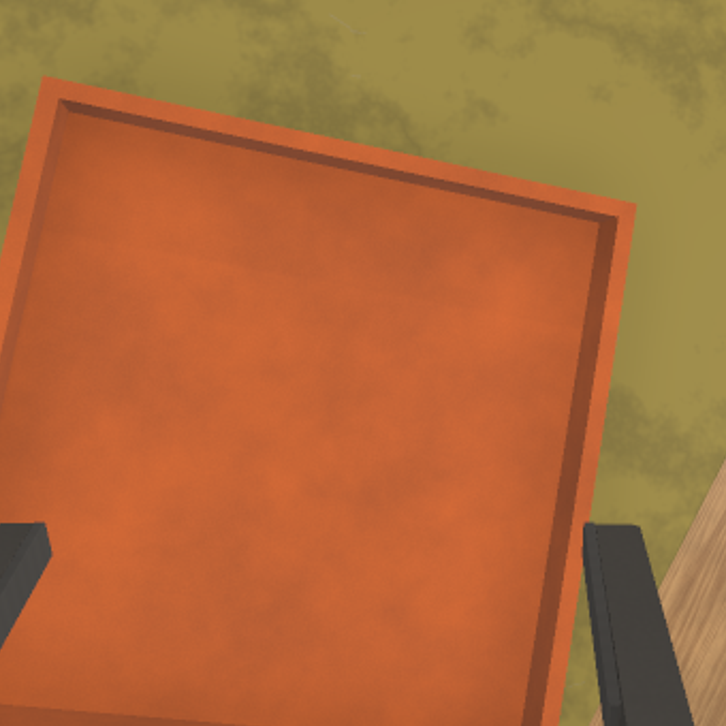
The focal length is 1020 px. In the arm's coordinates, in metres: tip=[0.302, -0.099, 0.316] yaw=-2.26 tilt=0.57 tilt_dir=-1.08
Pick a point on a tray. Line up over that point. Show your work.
Tray: pixel (282, 440)
Spot straight below the gripper: (263, 406)
Error right in the image ~ 0.008 m
Error up in the image ~ -0.015 m
Image right, in the arm's axes = (cos(yaw), sin(yaw)) = (cos(-2.26), sin(-2.26)) = (-0.636, -0.772)
Image up, in the arm's axes = (-sin(yaw), cos(yaw)) = (0.772, -0.636)
Move = error right * image right + error up * image up = 0.008 * (-0.636, -0.772) + (-0.015) * (0.772, -0.636) = (-0.017, 0.003) m
New position = tip + move = (0.302, -0.099) + (-0.017, 0.003) = (0.285, -0.096) m
Distance to move = sqrt((-0.017)**2 + 0.003**2) = 0.017 m
Lined up before moving (within 0.02 m)? 0.017 < 0.02, so yes
